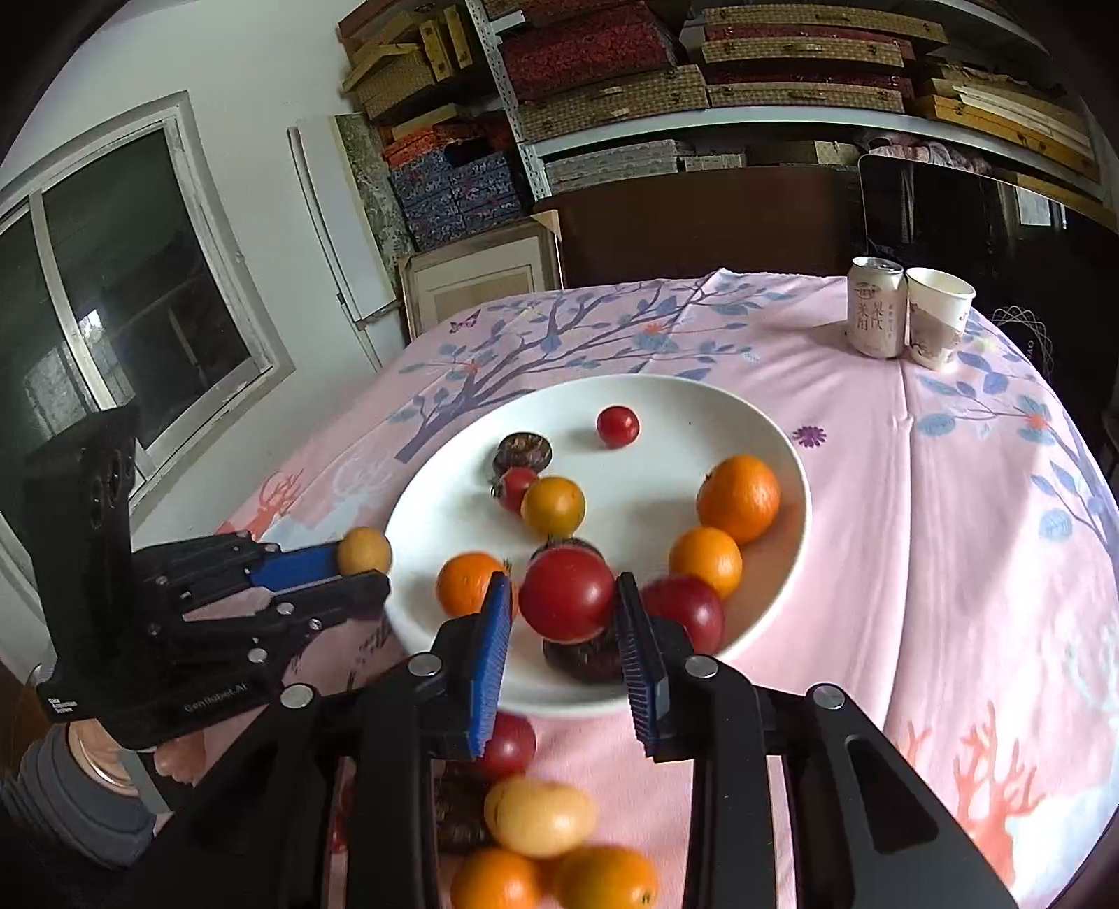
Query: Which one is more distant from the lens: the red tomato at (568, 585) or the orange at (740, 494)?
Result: The orange.
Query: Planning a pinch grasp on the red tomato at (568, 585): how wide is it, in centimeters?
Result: ~2.6 cm.
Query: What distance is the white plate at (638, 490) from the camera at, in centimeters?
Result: ~27.6 cm.
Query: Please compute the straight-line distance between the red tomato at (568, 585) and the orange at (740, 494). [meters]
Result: ~0.120 m.
